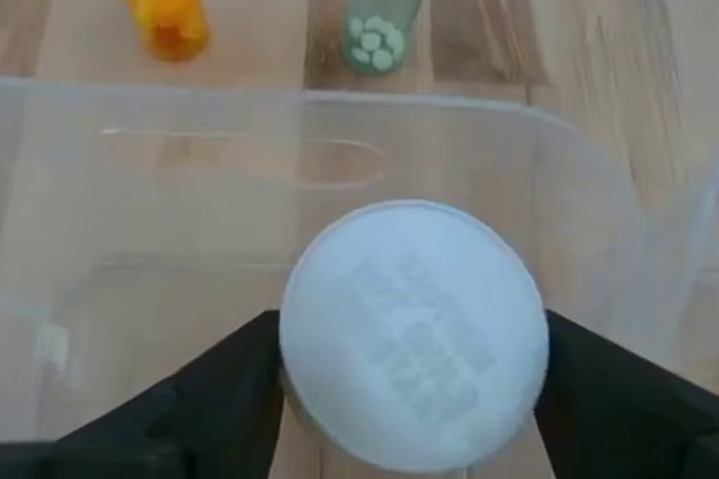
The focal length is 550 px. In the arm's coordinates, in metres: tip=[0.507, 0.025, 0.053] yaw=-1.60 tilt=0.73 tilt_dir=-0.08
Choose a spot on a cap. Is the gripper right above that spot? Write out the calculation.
Cap: at (411, 337)
Spot straight below the gripper: (389, 325)
Gap right in the image ≈ -0.001 m
Gap up in the image ≈ -0.006 m
Image right, in the arm's axes = (cos(yaw), sin(yaw)) = (cos(-1.60), sin(-1.60)) = (-0.029, -1.000)
Image up, in the arm's axes = (-sin(yaw), cos(yaw)) = (1.000, -0.029)
Move = gap right · image right + gap up · image up = -0.001 · (-0.029, -1.000) + (-0.006) · (1.000, -0.029) = (-0.006, 0.001) m
Goal = tip + move = (0.507, 0.025) + (-0.006, 0.001) = (0.501, 0.026) m
Distance to move = √((-0.006)² + 0.001²) = 0.006 m
Lined up (within 0.02 m)? 0.006 < 0.02, so yes
